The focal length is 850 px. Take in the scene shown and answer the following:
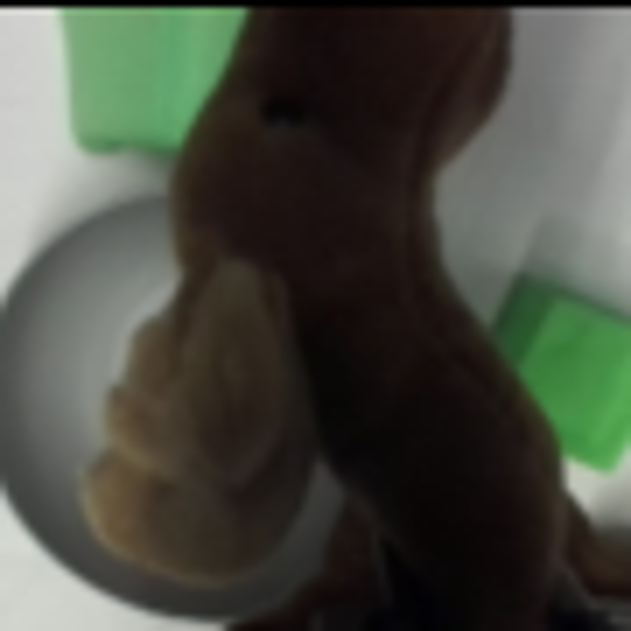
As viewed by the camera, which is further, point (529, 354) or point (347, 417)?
point (529, 354)

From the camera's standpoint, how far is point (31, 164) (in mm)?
361

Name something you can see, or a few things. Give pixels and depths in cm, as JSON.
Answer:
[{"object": "deer", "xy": [375, 311], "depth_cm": 12.9}, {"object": "grey bowl", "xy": [52, 410], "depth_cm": 35.4}]

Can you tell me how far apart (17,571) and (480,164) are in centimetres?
28.2

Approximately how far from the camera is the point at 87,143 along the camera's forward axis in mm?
353

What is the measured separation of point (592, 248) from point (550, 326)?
60 mm

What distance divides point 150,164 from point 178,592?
177mm

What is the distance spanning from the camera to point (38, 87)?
35.5cm

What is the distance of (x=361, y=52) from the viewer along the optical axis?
0.438 feet

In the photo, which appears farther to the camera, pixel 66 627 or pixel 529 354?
pixel 66 627

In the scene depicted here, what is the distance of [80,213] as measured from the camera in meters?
0.36

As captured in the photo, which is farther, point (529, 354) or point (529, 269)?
point (529, 269)

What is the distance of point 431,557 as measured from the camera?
12.9 cm

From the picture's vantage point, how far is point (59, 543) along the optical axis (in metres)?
0.33

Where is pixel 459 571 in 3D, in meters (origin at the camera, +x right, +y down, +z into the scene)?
(0.022, 0.040, 0.128)

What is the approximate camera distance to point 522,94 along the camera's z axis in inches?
13.97

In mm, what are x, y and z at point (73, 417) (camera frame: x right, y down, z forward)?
(-104, 44, 361)

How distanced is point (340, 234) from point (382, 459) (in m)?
0.04
